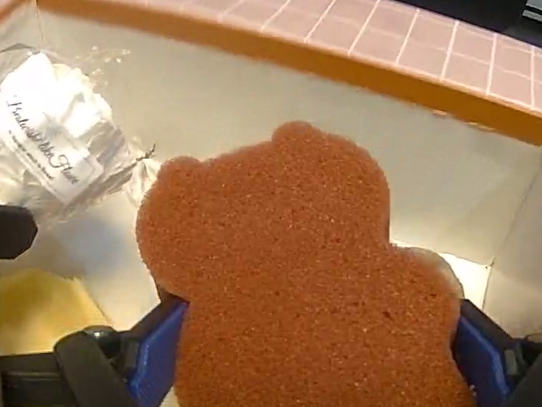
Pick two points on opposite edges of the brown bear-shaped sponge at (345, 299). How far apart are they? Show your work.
True size: about 6.0 cm
Opposite edges: (179, 342), (441, 275)
Size in the image = sqrt((441 - 179)^2 + (342 - 275)^2) = 270 px
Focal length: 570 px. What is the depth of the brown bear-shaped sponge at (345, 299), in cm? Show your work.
Depth = focal length * true size / size in the image = 570 * 6.0 / 270 = 12.7 cm
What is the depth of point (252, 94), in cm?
28.1
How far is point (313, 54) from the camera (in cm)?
25.8
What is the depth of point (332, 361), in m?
0.114
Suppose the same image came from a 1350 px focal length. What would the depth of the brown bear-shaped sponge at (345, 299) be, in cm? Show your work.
Depth = focal length * true size / size in the image = 1350 * 6.0 / 270 = 30.0 cm
